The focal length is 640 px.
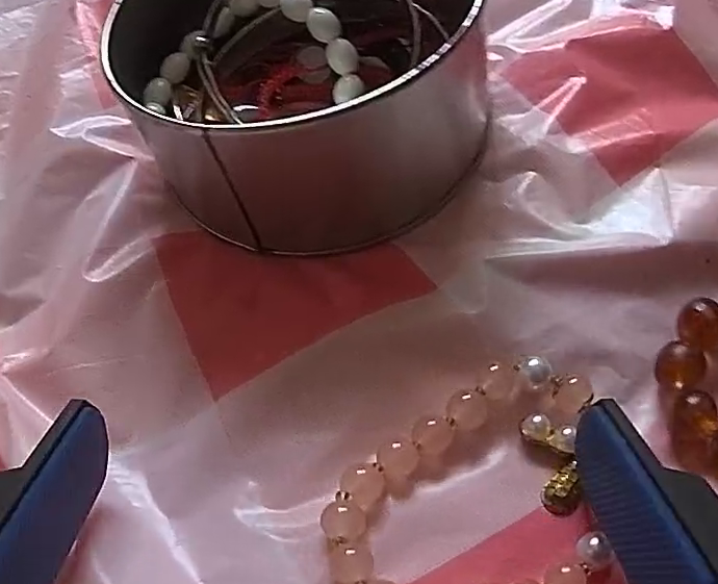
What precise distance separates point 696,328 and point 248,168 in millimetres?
101

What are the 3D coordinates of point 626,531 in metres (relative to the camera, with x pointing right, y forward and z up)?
(0.042, 0.089, -0.038)

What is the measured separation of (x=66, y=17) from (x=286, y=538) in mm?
191

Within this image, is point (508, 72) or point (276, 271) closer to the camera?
point (276, 271)

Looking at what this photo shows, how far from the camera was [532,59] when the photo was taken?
6.81 inches

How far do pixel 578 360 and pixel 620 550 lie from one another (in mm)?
44

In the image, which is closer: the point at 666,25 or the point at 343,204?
the point at 343,204

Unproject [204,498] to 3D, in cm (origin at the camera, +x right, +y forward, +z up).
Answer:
(-2.9, 11.8, -4.0)

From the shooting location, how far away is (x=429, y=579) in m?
0.104

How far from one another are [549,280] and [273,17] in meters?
0.098

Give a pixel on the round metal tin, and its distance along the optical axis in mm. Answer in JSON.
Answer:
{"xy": [322, 182], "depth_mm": 135}

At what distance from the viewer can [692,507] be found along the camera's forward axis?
8.0 cm

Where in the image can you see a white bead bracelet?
(280,31)

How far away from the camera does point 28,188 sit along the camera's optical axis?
0.550 feet

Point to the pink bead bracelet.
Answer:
[452,515]

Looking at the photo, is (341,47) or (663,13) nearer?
(341,47)

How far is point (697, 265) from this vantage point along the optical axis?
5.16 inches

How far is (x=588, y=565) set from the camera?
0.334 feet

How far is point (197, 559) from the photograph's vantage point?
0.107 m

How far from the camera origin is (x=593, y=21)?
0.176m
